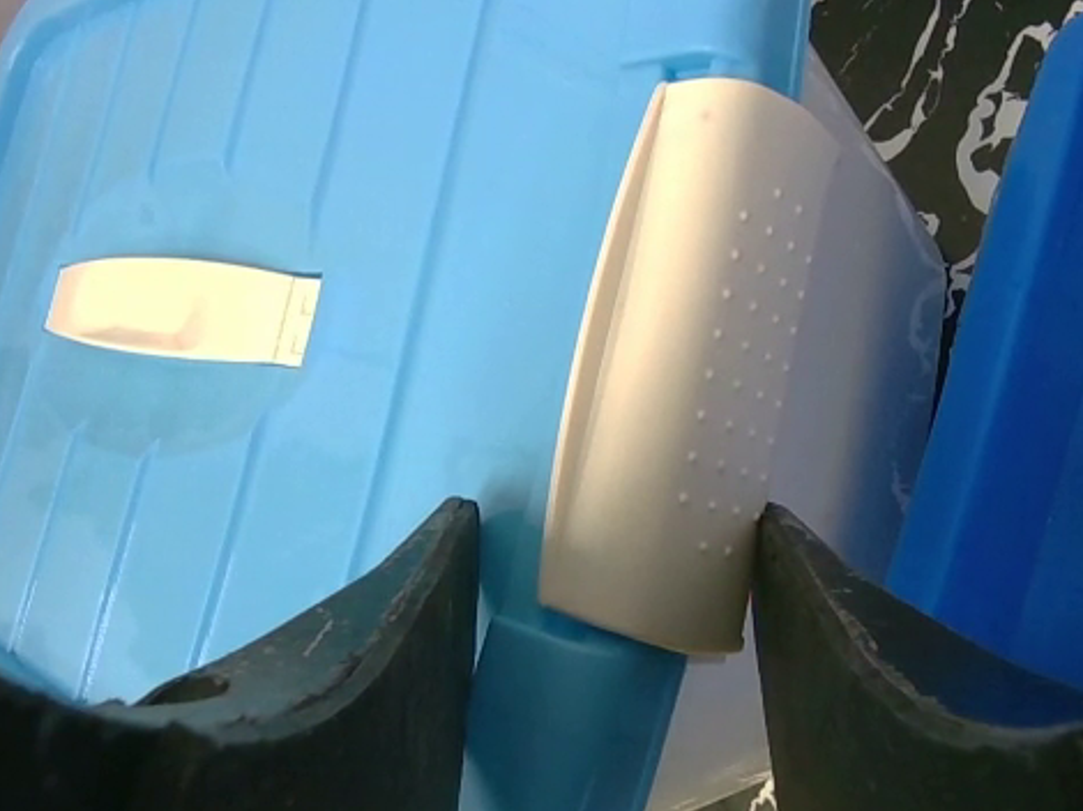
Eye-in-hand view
1. From end to end, how long is the dotted white latch at (687,332)? Tell me briefly.
The real-world length of the dotted white latch at (687,332) comes to approximately 8.2 cm.
2. What's the distance from my viewpoint to the dotted white latch at (687,332)? Tell me briefly.
The z-distance from the camera to the dotted white latch at (687,332) is 12.7 cm.
3. To grasp the dotted white latch at (687,332), what opening width is needed? Tell me briefly.
The physical width of the dotted white latch at (687,332) comes out to 3.1 cm.
